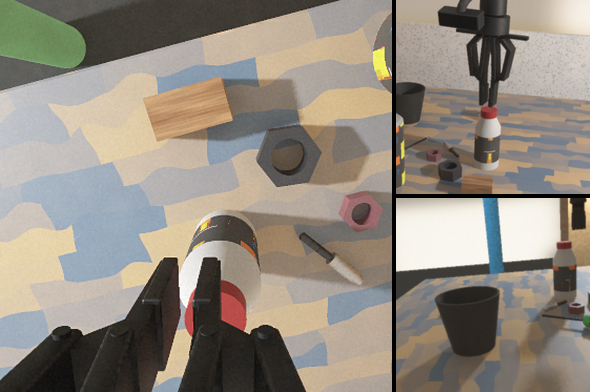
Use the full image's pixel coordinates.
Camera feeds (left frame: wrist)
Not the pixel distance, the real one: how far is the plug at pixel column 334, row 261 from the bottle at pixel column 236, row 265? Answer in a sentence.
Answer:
The segment joining the plug at pixel column 334, row 261 and the bottle at pixel column 236, row 265 has a length of 4.3 inches.
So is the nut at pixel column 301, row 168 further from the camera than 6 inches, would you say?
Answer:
Yep.
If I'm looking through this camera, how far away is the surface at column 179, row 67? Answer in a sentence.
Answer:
The distance from the camera to the surface at column 179, row 67 is 10.6 inches.
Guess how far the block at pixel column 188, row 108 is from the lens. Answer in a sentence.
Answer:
The block at pixel column 188, row 108 is at a depth of 9.8 inches.
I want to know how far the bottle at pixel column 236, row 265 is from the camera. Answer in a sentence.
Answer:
The range from the camera to the bottle at pixel column 236, row 265 is 8.0 inches.
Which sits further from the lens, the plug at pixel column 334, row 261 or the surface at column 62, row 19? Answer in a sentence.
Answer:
Of the surface at column 62, row 19 and the plug at pixel column 334, row 261, the one sitting further away is the surface at column 62, row 19.
